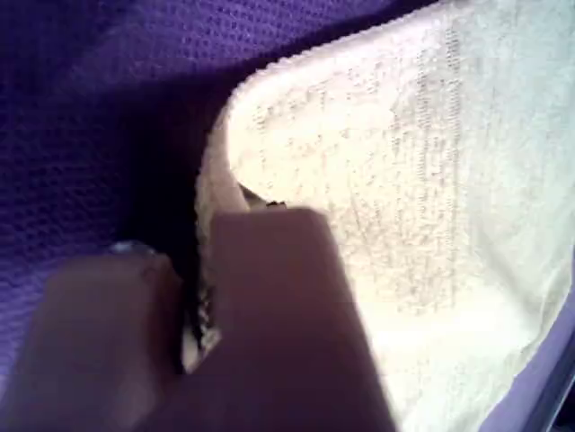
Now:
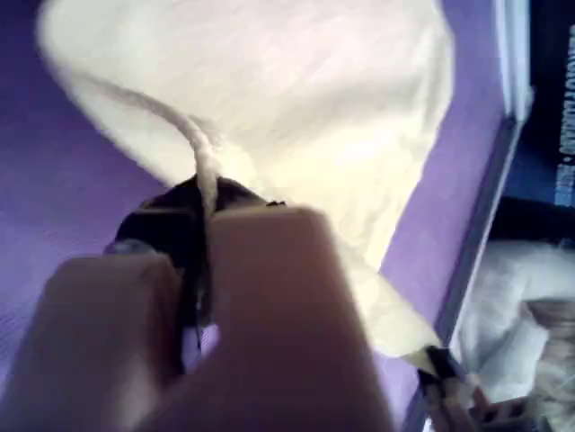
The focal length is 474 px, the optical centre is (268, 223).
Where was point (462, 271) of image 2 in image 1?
out of view
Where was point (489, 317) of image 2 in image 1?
out of view
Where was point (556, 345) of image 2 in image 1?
out of view
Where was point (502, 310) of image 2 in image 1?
out of view
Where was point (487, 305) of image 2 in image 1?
out of view
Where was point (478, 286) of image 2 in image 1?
out of view
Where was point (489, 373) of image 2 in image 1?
out of view
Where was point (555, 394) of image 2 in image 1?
out of view
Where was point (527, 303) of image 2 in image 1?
out of view
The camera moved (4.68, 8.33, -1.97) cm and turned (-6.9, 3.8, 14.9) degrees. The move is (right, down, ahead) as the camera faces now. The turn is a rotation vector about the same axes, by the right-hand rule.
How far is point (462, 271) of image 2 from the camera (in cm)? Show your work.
Match in image 1: out of view, so can't triangulate
Estimated depth ≈ 59.3 cm
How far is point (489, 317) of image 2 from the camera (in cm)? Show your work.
Match in image 1: out of view, so can't triangulate
Estimated depth ≈ 78.4 cm
